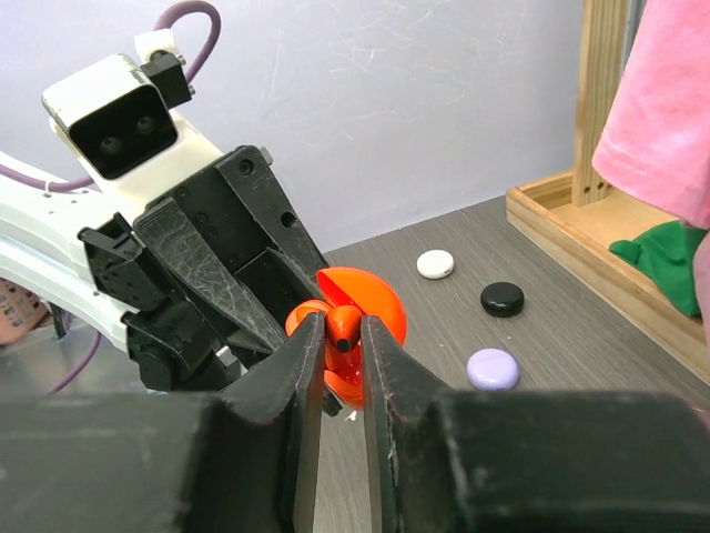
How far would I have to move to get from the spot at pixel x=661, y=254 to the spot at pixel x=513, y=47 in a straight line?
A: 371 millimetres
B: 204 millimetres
A

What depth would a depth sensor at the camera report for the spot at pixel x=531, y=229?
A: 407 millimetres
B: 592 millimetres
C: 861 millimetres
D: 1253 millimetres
B

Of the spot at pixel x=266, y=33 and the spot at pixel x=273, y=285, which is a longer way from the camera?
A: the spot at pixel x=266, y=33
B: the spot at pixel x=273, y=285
A

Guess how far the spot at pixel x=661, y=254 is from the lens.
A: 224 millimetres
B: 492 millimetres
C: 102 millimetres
B

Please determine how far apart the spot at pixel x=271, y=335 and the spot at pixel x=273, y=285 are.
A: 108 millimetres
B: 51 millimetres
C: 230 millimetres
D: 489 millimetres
B

